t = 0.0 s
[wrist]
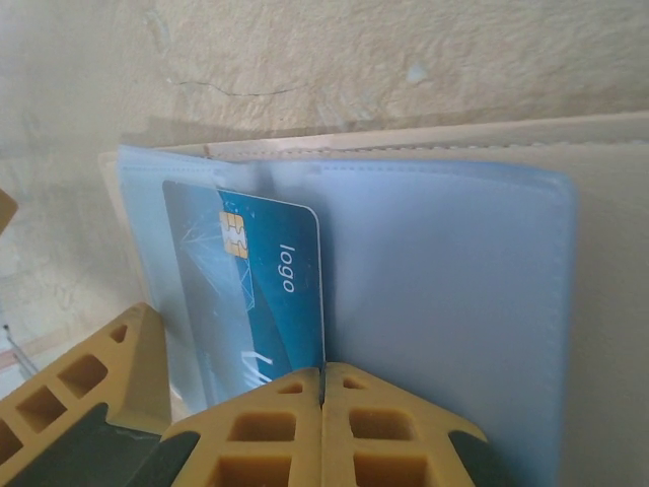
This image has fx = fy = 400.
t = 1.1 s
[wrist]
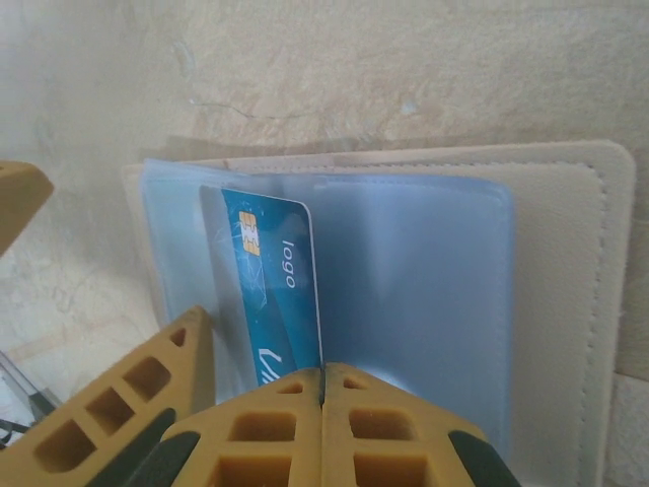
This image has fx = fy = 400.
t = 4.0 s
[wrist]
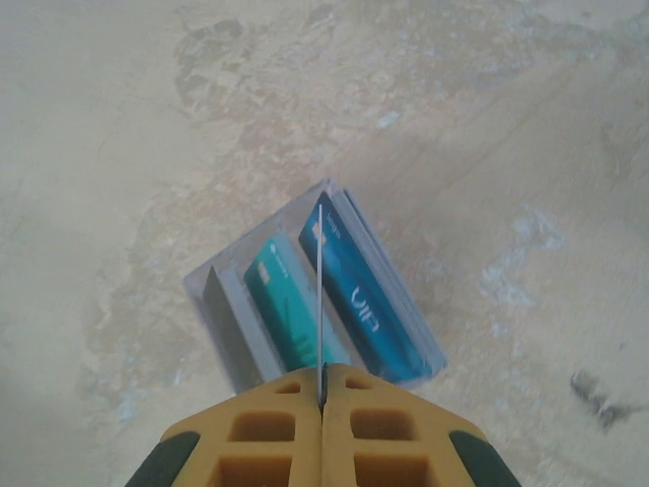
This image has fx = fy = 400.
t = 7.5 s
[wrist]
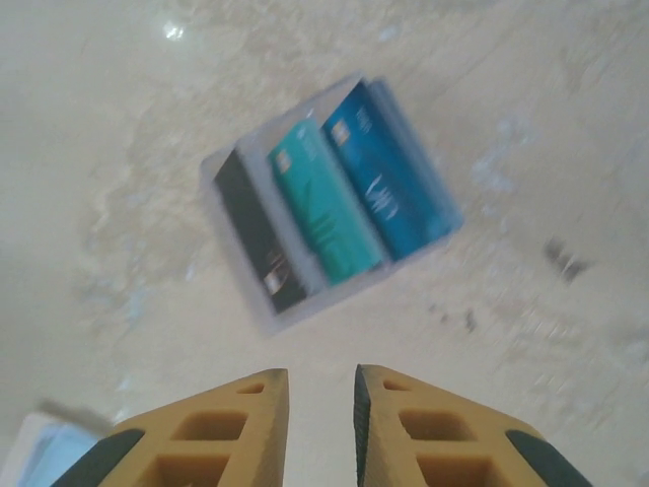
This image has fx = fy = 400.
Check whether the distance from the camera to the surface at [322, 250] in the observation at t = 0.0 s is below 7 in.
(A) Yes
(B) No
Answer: (A)
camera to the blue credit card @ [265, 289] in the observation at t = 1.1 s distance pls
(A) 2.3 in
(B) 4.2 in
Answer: (B)
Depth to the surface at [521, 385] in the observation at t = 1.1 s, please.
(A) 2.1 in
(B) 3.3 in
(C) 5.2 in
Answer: (B)
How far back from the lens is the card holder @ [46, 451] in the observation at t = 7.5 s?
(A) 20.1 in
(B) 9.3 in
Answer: (B)
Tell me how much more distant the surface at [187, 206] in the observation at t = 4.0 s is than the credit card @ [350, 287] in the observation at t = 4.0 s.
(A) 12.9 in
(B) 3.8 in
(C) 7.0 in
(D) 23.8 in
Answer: (B)
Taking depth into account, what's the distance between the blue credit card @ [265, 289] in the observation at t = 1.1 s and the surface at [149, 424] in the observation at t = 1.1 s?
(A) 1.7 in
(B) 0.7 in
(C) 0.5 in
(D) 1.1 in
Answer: (A)
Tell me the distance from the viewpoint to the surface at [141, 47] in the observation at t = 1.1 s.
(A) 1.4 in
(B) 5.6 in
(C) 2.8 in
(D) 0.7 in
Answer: (B)
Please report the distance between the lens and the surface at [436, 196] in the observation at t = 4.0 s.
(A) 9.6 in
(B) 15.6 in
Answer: (A)
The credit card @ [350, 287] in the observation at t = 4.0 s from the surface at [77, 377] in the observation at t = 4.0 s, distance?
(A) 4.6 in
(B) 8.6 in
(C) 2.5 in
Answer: (B)
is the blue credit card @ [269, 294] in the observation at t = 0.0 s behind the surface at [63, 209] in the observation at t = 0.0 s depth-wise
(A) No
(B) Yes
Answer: (A)
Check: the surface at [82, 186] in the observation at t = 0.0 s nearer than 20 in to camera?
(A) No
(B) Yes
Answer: (B)
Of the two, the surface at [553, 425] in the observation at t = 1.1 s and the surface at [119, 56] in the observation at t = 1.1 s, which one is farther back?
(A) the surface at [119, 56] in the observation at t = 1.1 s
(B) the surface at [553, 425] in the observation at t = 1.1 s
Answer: (A)
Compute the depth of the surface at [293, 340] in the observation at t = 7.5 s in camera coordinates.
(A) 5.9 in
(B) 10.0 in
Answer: (B)
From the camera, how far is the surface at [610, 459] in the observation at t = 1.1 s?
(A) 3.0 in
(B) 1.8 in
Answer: (A)
